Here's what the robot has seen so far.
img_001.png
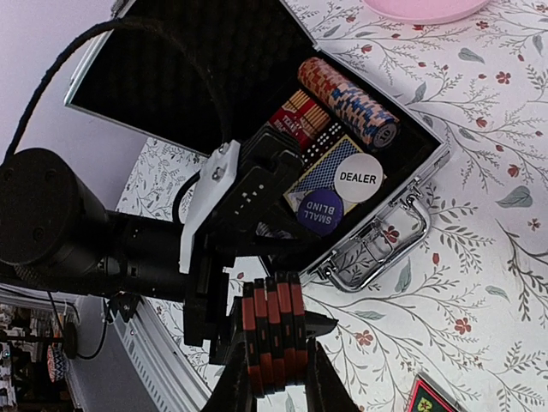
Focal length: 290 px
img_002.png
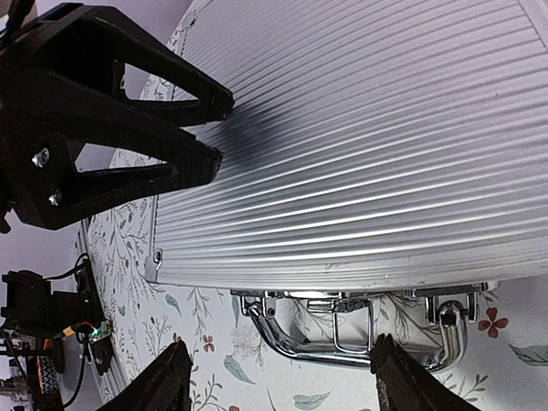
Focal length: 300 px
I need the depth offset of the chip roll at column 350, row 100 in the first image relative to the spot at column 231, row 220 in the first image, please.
11.1 cm
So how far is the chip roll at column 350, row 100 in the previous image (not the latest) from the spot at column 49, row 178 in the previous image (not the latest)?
24.9 cm
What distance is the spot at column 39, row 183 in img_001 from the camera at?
10.3 cm
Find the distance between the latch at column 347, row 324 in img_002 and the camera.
14.1 cm
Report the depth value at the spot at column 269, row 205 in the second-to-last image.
14.5 cm
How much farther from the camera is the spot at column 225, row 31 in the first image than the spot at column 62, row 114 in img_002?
19.4 cm
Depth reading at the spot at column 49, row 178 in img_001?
10.5 cm
